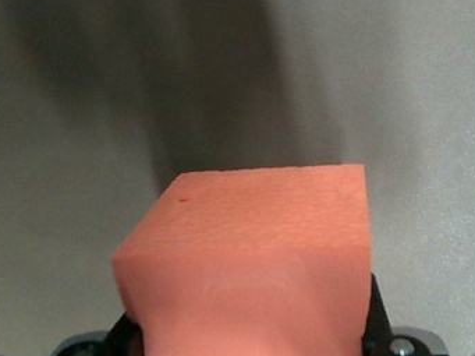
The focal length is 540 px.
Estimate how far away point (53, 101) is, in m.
0.214
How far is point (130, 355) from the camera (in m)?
0.119
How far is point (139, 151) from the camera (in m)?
0.212
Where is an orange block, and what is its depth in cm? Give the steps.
Pixel: (243, 277)
Edge pixels: (123, 299), (368, 299)
Size in pixels = 368 - 123 = 245 px
Actual size: about 5.4 cm
Depth = focal length * actual size / size in pixels = 540 * 5.4 / 245 = 11.9 cm
